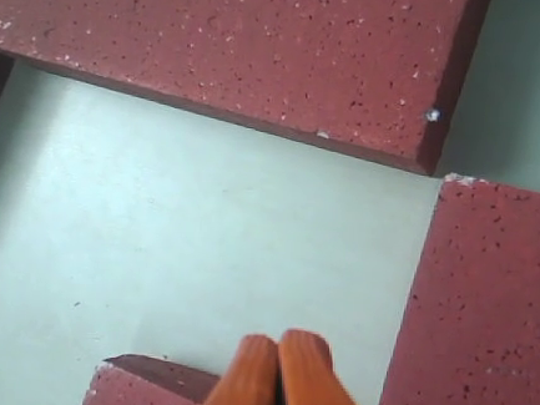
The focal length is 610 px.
How far ahead of your fingertips is the askew brick @ (337,47), counting only the way the gripper faces in mm?
158

Estimate the sideways and vertical offset of the askew brick @ (337,47) from the gripper's line of sight. (Unit: mm)
right 24, up 49

